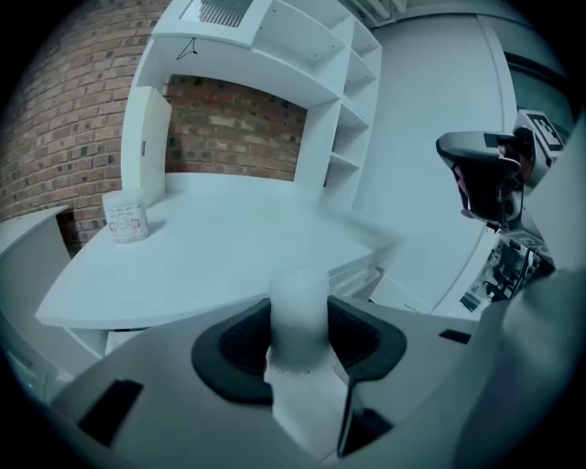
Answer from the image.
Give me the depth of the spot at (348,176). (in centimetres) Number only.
74.9
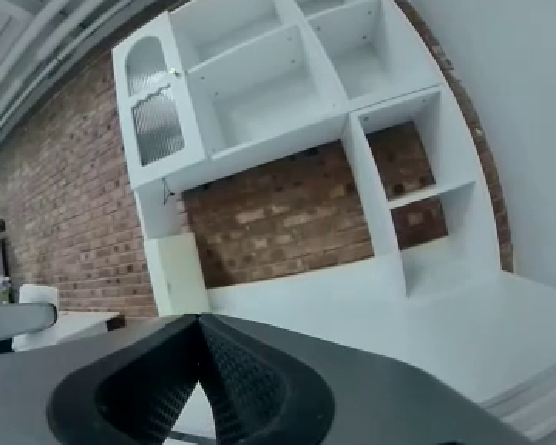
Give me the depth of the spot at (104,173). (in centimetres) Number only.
100.3
